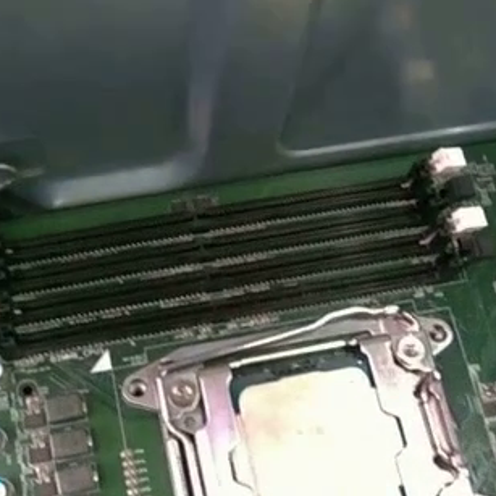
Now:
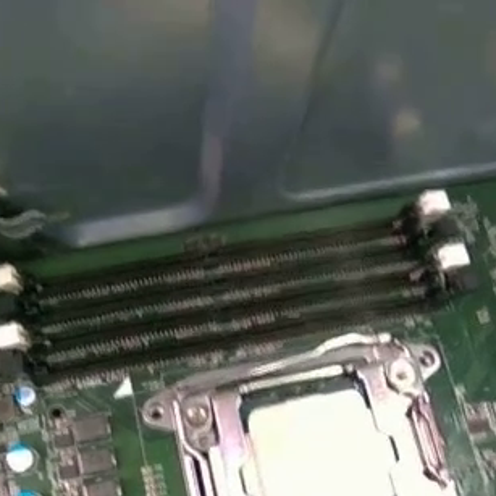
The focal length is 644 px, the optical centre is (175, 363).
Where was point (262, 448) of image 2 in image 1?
[254, 430]
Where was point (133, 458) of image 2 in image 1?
[111, 440]
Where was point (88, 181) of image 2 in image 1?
[61, 129]
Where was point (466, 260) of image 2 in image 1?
[482, 223]
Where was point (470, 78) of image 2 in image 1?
[495, 10]
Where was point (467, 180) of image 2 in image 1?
[484, 137]
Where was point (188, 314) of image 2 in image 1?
[174, 282]
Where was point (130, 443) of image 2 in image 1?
[108, 424]
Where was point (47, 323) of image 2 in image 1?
[19, 291]
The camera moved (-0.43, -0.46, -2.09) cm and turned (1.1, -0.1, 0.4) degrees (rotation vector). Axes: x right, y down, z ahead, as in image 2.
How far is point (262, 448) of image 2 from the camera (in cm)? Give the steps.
Match in image 1: (254, 430)
Lens distortion: small
Without the rotation = (254, 430) rotated by (-1.1, 0.1, -0.4) degrees = (256, 442)
Parallax in x = 256 - 262 = -6 px, too small to triangulate
Depth ≈ 20.2 cm
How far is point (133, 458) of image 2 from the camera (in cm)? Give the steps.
Match in image 1: (111, 440)
Lens distortion: small
Without the rotation = (111, 440) rotated by (-1.1, 0.1, -0.4) degrees = (113, 453)
Parallax in x = 113 - 133 = -20 px
Pixels from centre = 113 - 175 = -62 px
Depth = (focal length · move right - pixels from centre · move ahead) / parallax = (644 · (-0.43) - (-62) · (-2.09)) / (-20) = (-276.92 - 129.58) / (-20) = -406.5 / (-20) = 20.3 cm
